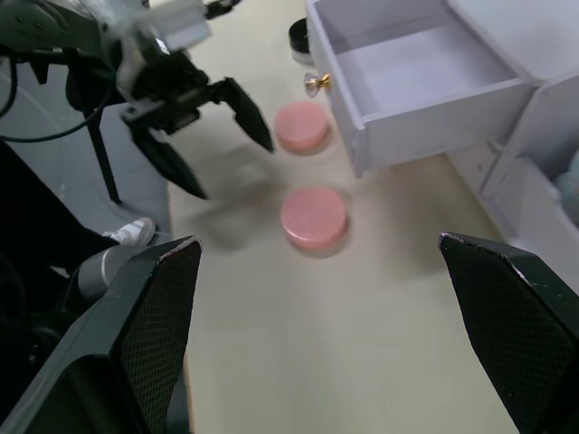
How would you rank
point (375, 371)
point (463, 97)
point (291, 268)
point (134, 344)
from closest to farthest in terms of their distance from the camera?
point (134, 344) → point (463, 97) → point (375, 371) → point (291, 268)

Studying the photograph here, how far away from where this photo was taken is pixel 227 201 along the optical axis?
0.32m

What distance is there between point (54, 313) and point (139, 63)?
29.5 centimetres

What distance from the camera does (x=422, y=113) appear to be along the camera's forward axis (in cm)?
20.1

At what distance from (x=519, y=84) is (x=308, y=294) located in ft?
0.63

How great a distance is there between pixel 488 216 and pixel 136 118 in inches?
11.25

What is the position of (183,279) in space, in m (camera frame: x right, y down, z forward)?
(-0.026, 0.016, 0.087)

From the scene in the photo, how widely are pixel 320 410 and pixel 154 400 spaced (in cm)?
19.1

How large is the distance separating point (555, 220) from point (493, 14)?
0.449 feet

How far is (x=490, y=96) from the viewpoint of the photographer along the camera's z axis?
0.20 m

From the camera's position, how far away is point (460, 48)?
26.5 centimetres

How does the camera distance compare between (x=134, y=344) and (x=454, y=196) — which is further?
(x=454, y=196)

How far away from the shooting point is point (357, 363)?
0.792 ft

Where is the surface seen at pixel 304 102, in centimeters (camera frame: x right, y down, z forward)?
(1.4, -11.7, 36.9)

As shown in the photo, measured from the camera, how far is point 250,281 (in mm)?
282

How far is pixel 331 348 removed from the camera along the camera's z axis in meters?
0.25

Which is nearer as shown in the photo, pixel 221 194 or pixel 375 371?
pixel 375 371

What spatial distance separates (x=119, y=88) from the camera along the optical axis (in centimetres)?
27.6

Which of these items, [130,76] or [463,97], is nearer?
[463,97]

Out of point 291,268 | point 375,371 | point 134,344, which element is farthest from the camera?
point 291,268

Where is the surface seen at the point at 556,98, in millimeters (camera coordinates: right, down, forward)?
(149, -66, 196)

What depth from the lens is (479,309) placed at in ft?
0.28

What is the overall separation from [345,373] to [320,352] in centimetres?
2.1
